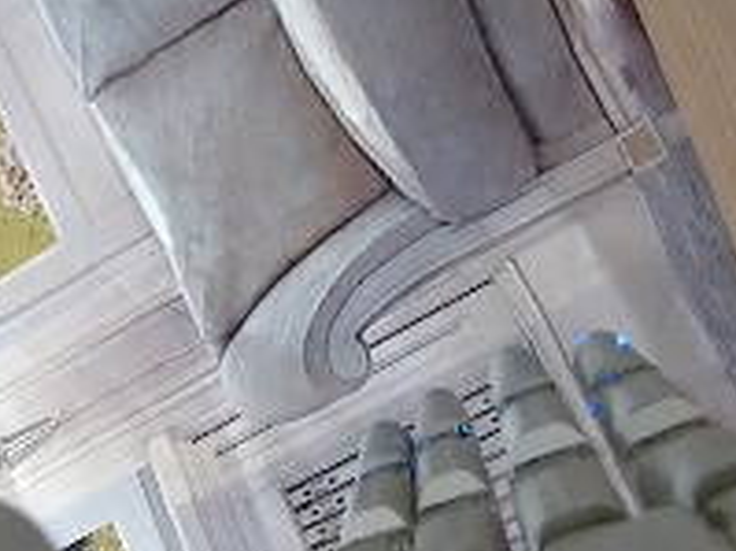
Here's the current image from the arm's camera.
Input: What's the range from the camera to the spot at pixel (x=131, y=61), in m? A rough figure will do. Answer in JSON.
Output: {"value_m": 0.60}
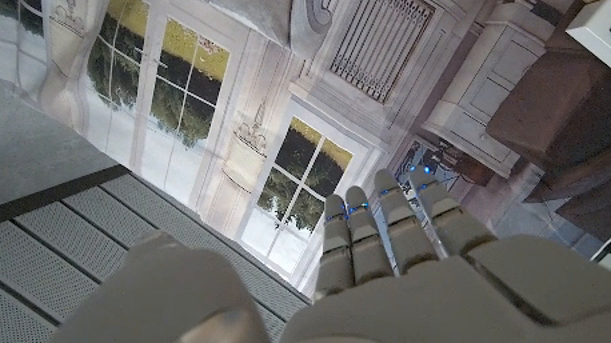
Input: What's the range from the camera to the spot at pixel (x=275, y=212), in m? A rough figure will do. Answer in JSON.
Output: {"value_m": 0.80}
